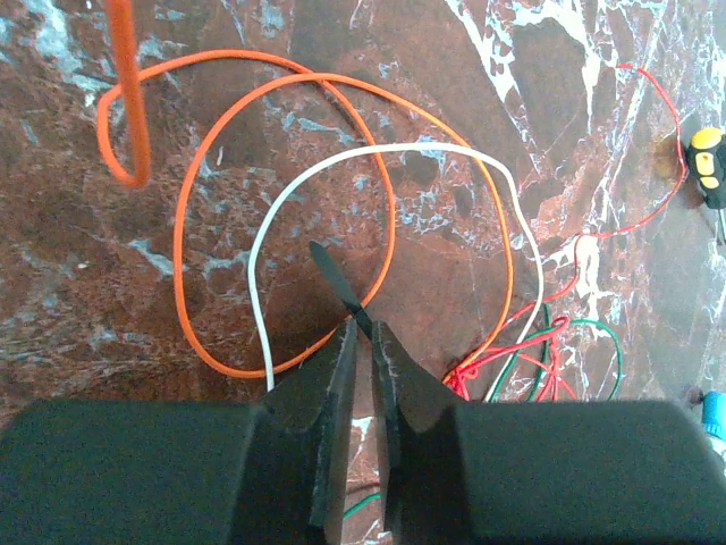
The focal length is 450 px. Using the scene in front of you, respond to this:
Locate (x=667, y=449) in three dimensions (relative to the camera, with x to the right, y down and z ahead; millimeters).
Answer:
(22, 13, 32)

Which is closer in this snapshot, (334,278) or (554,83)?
(334,278)

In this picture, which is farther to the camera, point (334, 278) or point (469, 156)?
point (469, 156)

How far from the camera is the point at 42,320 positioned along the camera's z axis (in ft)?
0.323

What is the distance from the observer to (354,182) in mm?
146

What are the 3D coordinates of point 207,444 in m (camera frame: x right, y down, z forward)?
(-0.011, 0.012, 0.032)

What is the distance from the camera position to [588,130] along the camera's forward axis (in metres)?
0.235

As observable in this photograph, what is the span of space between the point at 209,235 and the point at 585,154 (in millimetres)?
206

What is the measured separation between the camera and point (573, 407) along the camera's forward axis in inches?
1.35

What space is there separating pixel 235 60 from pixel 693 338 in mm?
431

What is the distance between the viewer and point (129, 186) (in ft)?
0.347

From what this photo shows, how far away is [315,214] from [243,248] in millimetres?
26

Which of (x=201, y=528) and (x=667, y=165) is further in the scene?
(x=667, y=165)

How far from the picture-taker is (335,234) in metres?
0.144

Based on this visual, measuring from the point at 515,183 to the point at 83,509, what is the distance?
20.1 cm

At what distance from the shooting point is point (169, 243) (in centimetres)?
11.3

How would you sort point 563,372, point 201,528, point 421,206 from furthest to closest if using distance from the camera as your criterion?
point 563,372 > point 421,206 > point 201,528

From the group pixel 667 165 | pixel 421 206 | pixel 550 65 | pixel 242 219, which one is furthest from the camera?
pixel 667 165

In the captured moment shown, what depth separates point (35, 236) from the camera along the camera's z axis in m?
0.096

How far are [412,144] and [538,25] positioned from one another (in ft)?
0.324

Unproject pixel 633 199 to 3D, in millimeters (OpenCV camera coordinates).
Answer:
(170, -47, 278)

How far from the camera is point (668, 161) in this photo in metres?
0.307

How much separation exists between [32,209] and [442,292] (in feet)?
0.441
